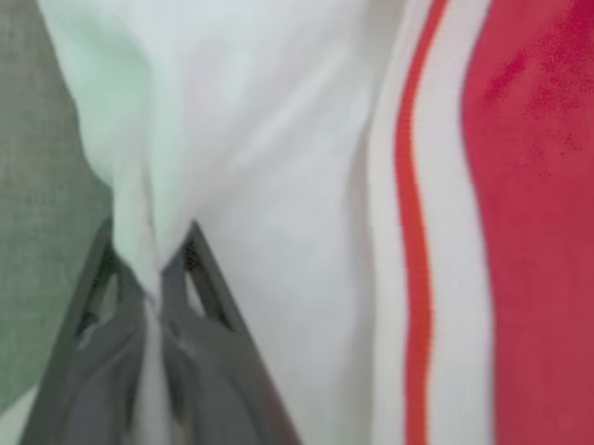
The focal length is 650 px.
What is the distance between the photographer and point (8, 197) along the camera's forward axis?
97 mm

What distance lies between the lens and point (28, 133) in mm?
98

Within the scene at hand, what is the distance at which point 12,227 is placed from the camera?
9.8 centimetres

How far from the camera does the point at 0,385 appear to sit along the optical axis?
100mm

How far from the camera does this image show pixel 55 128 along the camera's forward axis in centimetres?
9.9
